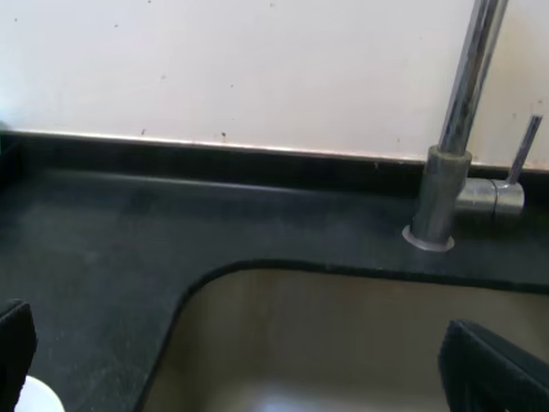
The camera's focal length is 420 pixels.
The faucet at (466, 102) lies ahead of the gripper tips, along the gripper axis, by 26 cm.
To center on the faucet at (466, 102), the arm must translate right.
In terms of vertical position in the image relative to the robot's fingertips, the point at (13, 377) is further down.
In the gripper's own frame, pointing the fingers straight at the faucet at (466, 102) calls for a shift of 18 cm to the right and 3 cm down.
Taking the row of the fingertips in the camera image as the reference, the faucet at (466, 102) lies above it.
